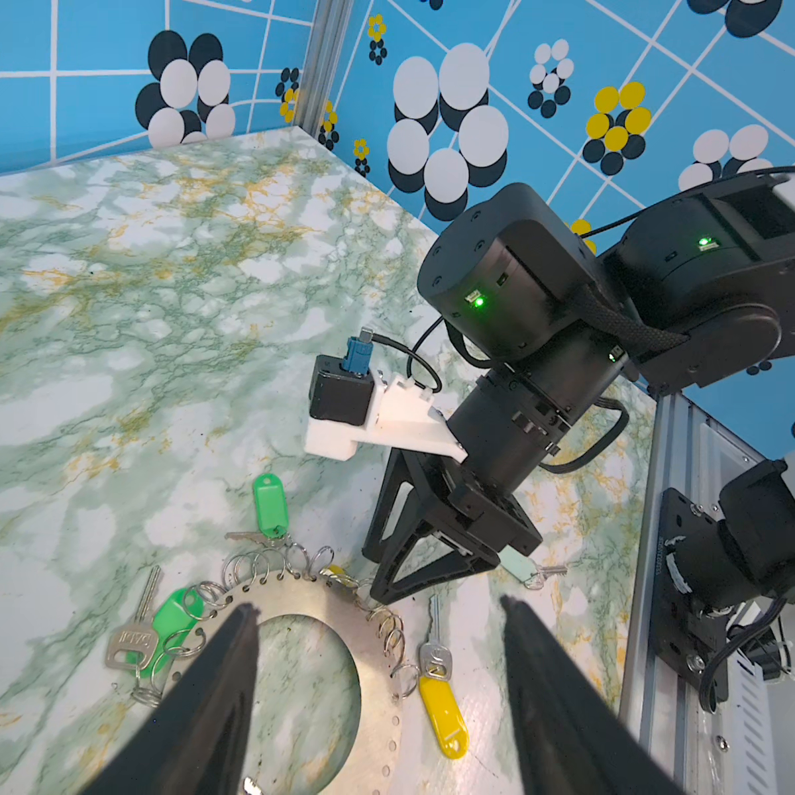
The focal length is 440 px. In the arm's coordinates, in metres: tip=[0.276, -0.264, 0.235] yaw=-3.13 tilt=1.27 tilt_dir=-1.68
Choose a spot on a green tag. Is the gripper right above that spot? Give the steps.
Green tag: pixel (269, 492)
Going straight down, the gripper lands at: (229, 761)
Offset right in the image ~ -0.003 m
Offset up in the image ~ 0.146 m
Image right, in the arm's axes = (cos(yaw), sin(yaw)) = (cos(-3.13), sin(-3.13)) = (-1.000, -0.012)
Image up, in the arm's axes = (-sin(yaw), cos(yaw)) = (0.012, -1.000)
Move = offset right * image right + offset up * image up = -0.003 * (-1.000, -0.012) + 0.146 * (0.012, -1.000) = (0.005, -0.146) m
Goal = tip + move = (0.276, -0.264) + (0.005, -0.146) = (0.281, -0.410) m
Distance to move = sqrt(0.005**2 + (-0.146)**2) = 0.146 m
Lined up (within 0.02 m)? 0.146 >= 0.02, so no
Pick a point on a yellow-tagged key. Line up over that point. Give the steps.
Yellow-tagged key: pixel (438, 693)
Going straight down, the gripper lands at: (229, 761)
Offset right in the image ~ 0.127 m
Offset up in the image ~ 0.035 m
Image right, in the arm's axes = (cos(yaw), sin(yaw)) = (cos(-3.13), sin(-3.13)) = (-1.000, -0.012)
Image up, in the arm's axes = (-sin(yaw), cos(yaw)) = (0.012, -1.000)
Move = offset right * image right + offset up * image up = 0.127 * (-1.000, -0.012) + 0.035 * (0.012, -1.000) = (-0.127, -0.037) m
Goal = tip + move = (0.276, -0.264) + (-0.127, -0.037) = (0.149, -0.301) m
Distance to move = sqrt((-0.127)**2 + (-0.037)**2) = 0.132 m
Lined up before the move (within 0.02 m)? 0.132 >= 0.02, so no
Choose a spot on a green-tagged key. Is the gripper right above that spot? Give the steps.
Green-tagged key: pixel (173, 622)
Going straight down, the gripper lands at: (229, 761)
Offset right in the image ~ -0.047 m
Offset up in the image ~ 0.060 m
Image right, in the arm's axes = (cos(yaw), sin(yaw)) = (cos(-3.13), sin(-3.13)) = (-1.000, -0.012)
Image up, in the arm's axes = (-sin(yaw), cos(yaw)) = (0.012, -1.000)
Move = offset right * image right + offset up * image up = -0.047 * (-1.000, -0.012) + 0.060 * (0.012, -1.000) = (0.048, -0.059) m
Goal = tip + move = (0.276, -0.264) + (0.048, -0.059) = (0.324, -0.323) m
Distance to move = sqrt(0.048**2 + (-0.059)**2) = 0.076 m
Lined up (within 0.02 m)? 0.076 >= 0.02, so no
